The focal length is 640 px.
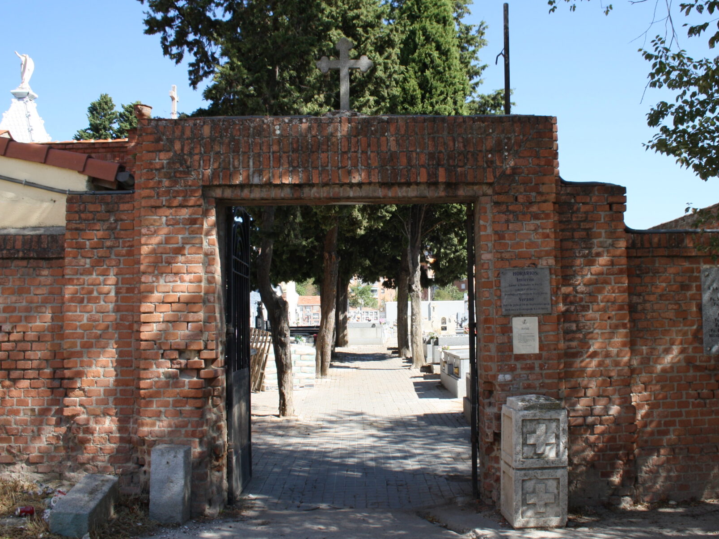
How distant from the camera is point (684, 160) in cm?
582

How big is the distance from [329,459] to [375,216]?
980 centimetres

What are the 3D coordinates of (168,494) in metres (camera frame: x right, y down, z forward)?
(-1.60, 1.89, 5.57)

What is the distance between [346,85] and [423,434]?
635cm

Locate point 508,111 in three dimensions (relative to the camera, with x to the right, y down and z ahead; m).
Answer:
(2.49, -2.64, 10.57)

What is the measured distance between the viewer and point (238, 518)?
19.5 feet

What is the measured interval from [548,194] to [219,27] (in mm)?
9030

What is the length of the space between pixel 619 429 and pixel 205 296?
3.99m

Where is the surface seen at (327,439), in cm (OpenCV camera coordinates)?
(-50, 271, 1038)

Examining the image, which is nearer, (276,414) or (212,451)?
(212,451)

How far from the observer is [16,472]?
6188 millimetres

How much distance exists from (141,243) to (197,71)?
26.7 ft

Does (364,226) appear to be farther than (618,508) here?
Yes

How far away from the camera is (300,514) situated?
6192 millimetres

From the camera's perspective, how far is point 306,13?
1213 cm

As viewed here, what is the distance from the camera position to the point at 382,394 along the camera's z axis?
16157mm

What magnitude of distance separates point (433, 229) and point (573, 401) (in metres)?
18.5

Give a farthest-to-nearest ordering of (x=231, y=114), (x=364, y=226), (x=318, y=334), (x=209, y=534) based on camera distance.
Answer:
1. (x=318, y=334)
2. (x=364, y=226)
3. (x=231, y=114)
4. (x=209, y=534)

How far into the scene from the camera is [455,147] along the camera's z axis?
5850mm

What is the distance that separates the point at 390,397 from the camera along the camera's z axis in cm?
1553

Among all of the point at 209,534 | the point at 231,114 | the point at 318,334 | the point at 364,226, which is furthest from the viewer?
the point at 318,334

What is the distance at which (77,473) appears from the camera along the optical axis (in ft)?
20.0

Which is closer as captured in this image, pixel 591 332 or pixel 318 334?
pixel 591 332
